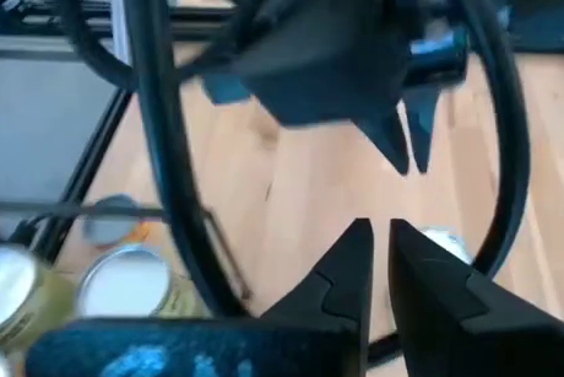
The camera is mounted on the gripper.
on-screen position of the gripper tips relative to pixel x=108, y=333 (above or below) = above
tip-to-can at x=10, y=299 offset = 25 cm to the left, then 13 cm down, then 14 cm forward
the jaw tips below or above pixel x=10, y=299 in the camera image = above
